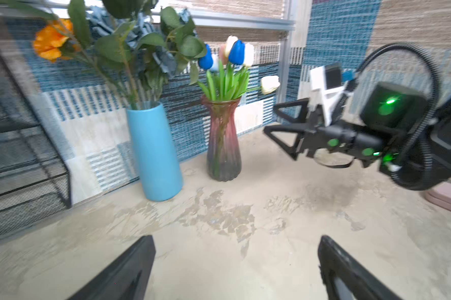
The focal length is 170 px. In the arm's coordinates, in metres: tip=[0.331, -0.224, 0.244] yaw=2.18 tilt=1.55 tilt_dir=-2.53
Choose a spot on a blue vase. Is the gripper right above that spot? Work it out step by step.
Blue vase: pixel (153, 145)
Where the gripper would land: below the image
Gap right in the image: about -0.167 m
Gap up in the image: about 0.262 m
Image right, in the arm's axes = (cos(yaw), sin(yaw)) = (cos(2.18), sin(2.18)) = (-0.572, 0.820)
Image up, in the arm's axes = (-sin(yaw), cos(yaw)) = (-0.820, -0.572)
Move = gap right * image right + gap up * image up = -0.167 * (-0.572, 0.820) + 0.262 * (-0.820, -0.572) = (-0.119, -0.287) m
Goal = tip + move = (0.331, -0.224) + (-0.119, -0.287) = (0.212, -0.511) m
Length of the move = sqrt((-0.119)^2 + (-0.287)^2) = 0.311 m
Lined up (within 0.02 m)? 0.311 >= 0.02, so no
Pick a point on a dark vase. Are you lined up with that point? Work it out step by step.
Dark vase: pixel (224, 164)
Where the gripper would land: below the image
Gap right in the image: about -0.026 m
Gap up in the image: about 0.326 m
Image right, in the arm's axes = (cos(yaw), sin(yaw)) = (cos(2.18), sin(2.18)) = (-0.572, 0.820)
Image up, in the arm's axes = (-sin(yaw), cos(yaw)) = (-0.820, -0.572)
Move = gap right * image right + gap up * image up = -0.026 * (-0.572, 0.820) + 0.326 * (-0.820, -0.572) = (-0.252, -0.208) m
Goal = tip + move = (0.331, -0.224) + (-0.252, -0.208) = (0.079, -0.432) m
Length of the move = sqrt((-0.252)^2 + (-0.208)^2) = 0.327 m
Lined up (within 0.02 m)? 0.327 >= 0.02, so no
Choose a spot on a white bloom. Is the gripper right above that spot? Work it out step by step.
White bloom: pixel (270, 81)
Where the gripper would land: below the image
Gap right in the image: about 0.087 m
Gap up in the image: about 0.342 m
Image right, in the arm's axes = (cos(yaw), sin(yaw)) = (cos(2.18), sin(2.18)) = (-0.572, 0.820)
Image up, in the arm's axes = (-sin(yaw), cos(yaw)) = (-0.820, -0.572)
Move = gap right * image right + gap up * image up = 0.087 * (-0.572, 0.820) + 0.342 * (-0.820, -0.572) = (-0.330, -0.124) m
Goal = tip + move = (0.331, -0.224) + (-0.330, -0.124) = (0.001, -0.348) m
Length of the move = sqrt((-0.330)^2 + (-0.124)^2) = 0.353 m
Lined up (within 0.02 m)? 0.353 >= 0.02, so no
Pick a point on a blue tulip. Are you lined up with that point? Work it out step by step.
Blue tulip: pixel (236, 56)
Where the gripper would land: below the image
Gap right in the image: about 0.013 m
Gap up in the image: about 0.331 m
Image right, in the arm's axes = (cos(yaw), sin(yaw)) = (cos(2.18), sin(2.18)) = (-0.572, 0.820)
Image up, in the arm's axes = (-sin(yaw), cos(yaw)) = (-0.820, -0.572)
Move = gap right * image right + gap up * image up = 0.013 * (-0.572, 0.820) + 0.331 * (-0.820, -0.572) = (-0.279, -0.179) m
Goal = tip + move = (0.331, -0.224) + (-0.279, -0.179) = (0.052, -0.403) m
Length of the move = sqrt((-0.279)^2 + (-0.179)^2) = 0.331 m
Lined up (within 0.02 m)? 0.331 >= 0.02, so no
